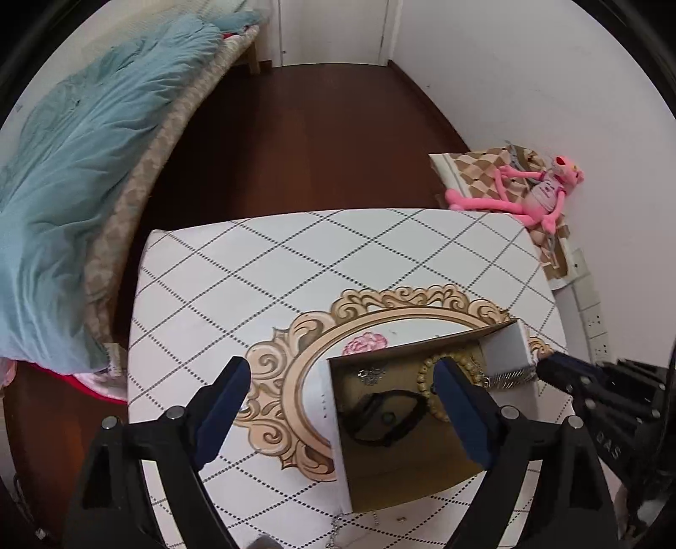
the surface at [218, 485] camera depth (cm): 18
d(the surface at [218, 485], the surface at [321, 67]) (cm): 235
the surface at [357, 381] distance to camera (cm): 23
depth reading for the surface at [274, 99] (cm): 122
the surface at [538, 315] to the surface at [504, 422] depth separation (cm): 21
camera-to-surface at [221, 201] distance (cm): 87
